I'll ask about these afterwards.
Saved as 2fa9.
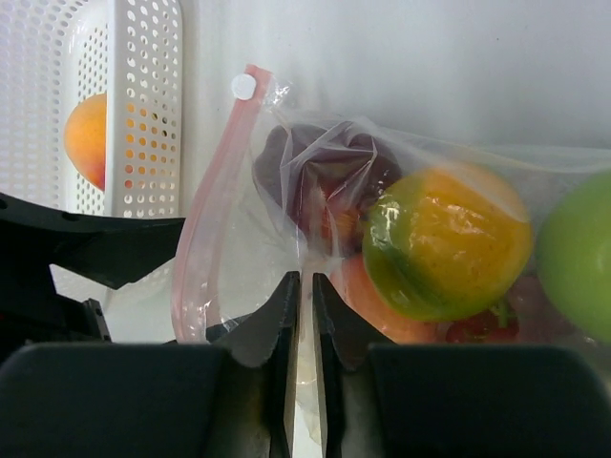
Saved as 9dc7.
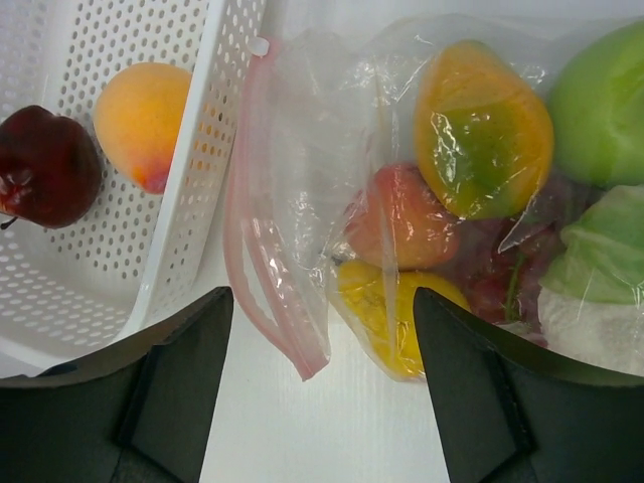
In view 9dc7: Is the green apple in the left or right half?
Right.
